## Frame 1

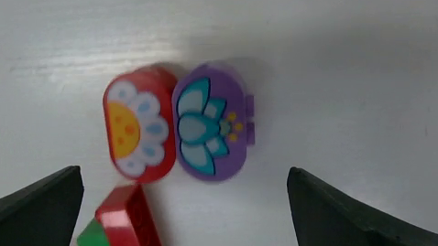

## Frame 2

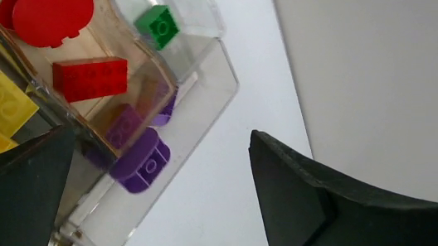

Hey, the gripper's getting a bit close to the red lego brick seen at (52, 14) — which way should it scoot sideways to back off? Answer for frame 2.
Right
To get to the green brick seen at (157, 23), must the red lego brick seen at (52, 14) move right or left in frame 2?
Right
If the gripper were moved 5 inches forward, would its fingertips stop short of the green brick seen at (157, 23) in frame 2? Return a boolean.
True
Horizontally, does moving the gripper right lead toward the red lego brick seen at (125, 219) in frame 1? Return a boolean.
False
